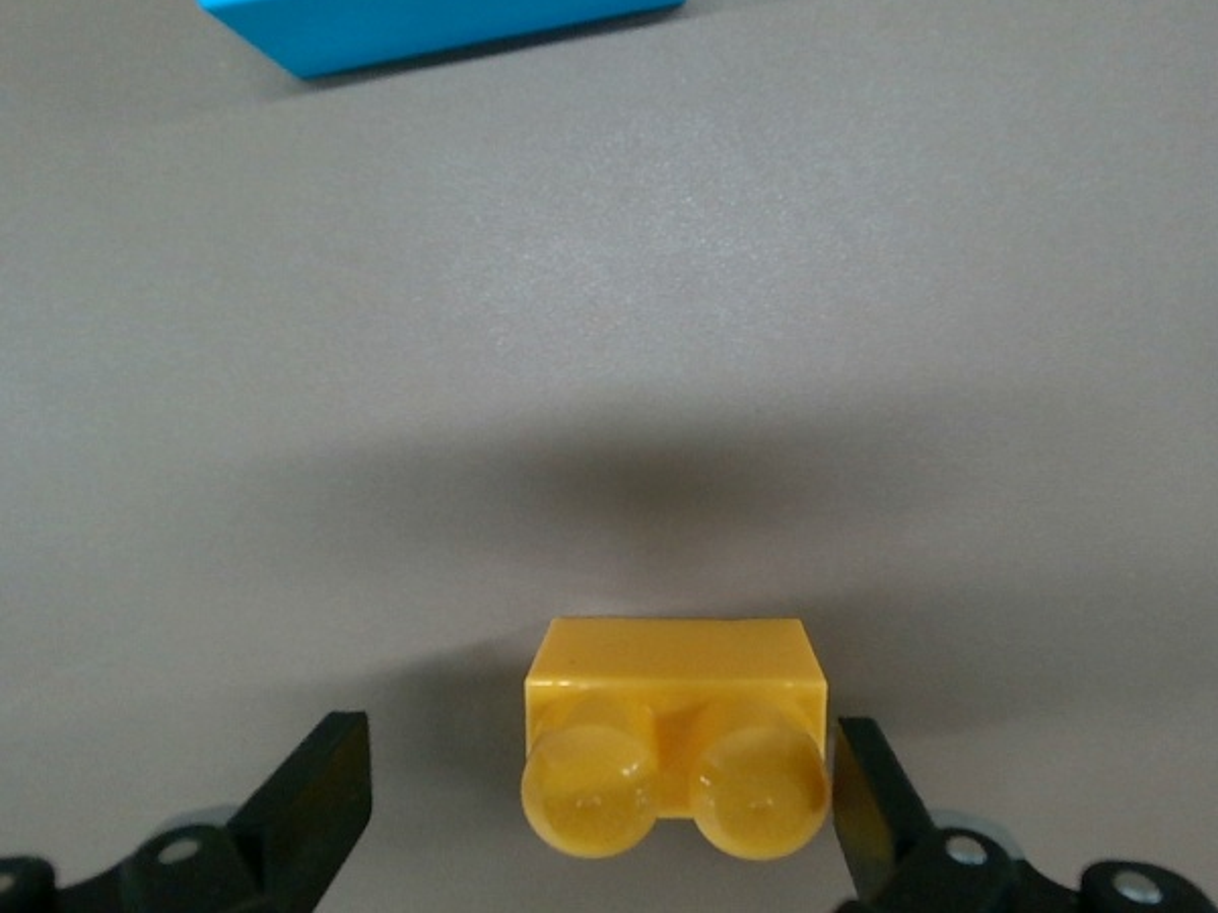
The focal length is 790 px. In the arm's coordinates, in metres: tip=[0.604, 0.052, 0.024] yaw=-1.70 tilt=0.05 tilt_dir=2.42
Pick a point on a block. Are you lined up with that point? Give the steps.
Block: at (660, 719)
Going straight down, the gripper lands at: (606, 732)
Error right in the image ≈ 0.011 m
Error up in the image ≈ -0.002 m
Image right, in the arm's axes = (cos(yaw), sin(yaw)) = (cos(-1.70), sin(-1.70)) = (-0.129, -0.992)
Image up, in the arm's axes = (-sin(yaw), cos(yaw)) = (0.992, -0.129)
Move = error right × image right + error up × image up = 0.011 × (-0.129, -0.992) + (-0.002) × (0.992, -0.129) = (-0.003, -0.011) m
Goal = tip + move = (0.604, 0.052) + (-0.003, -0.011) = (0.601, 0.041) m
Length of the move = √((-0.003)² + (-0.011)²) = 0.011 m
Lined up (within 0.02 m)? 0.011 < 0.02, so yes
